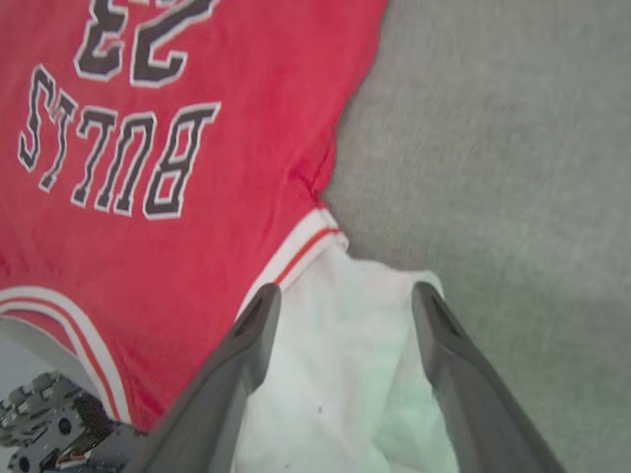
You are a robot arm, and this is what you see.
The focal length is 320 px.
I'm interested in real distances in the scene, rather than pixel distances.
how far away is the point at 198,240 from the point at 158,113 0.085 m.
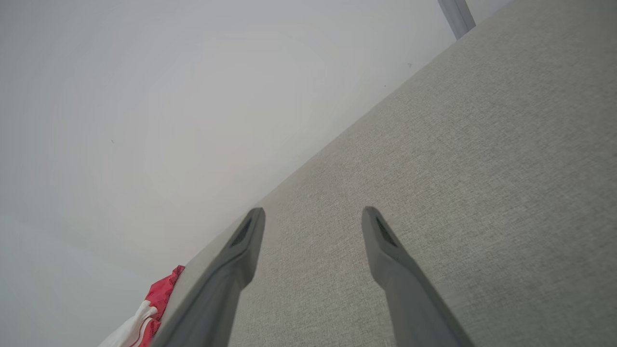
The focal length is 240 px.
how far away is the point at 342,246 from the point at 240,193 0.528 m.
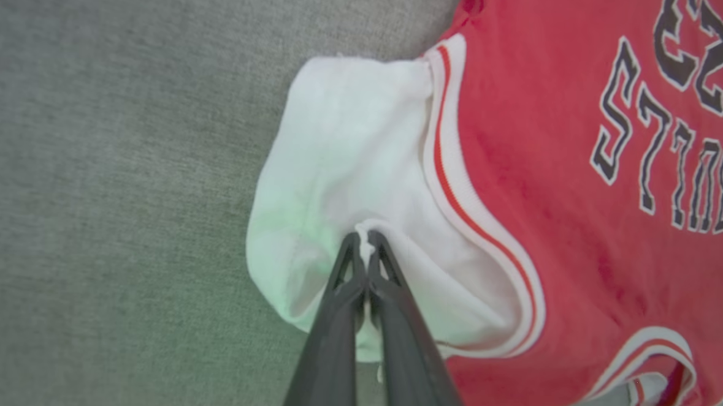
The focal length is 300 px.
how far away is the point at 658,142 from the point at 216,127 0.234 m.
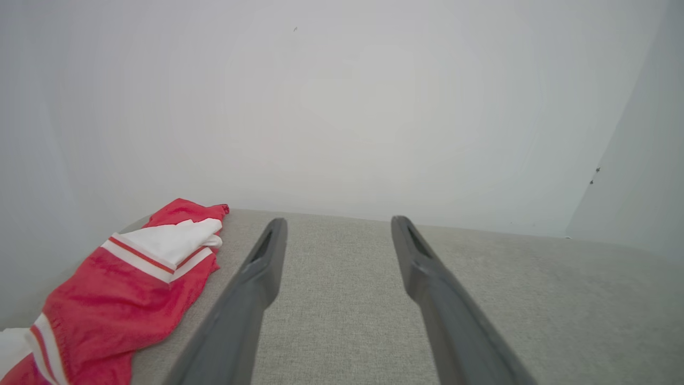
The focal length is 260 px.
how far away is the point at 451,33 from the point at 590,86 0.367 m.
